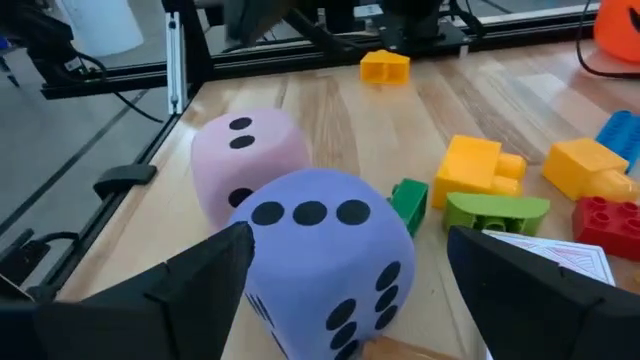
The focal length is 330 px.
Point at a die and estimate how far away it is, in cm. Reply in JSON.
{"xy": [330, 276], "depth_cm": 13.4}
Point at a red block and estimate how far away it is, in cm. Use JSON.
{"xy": [605, 220], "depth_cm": 20.8}
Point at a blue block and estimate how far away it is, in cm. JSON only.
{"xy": [618, 136], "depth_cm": 28.6}
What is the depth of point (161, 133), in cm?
41.5
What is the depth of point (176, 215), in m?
0.291
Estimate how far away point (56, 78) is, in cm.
52.8
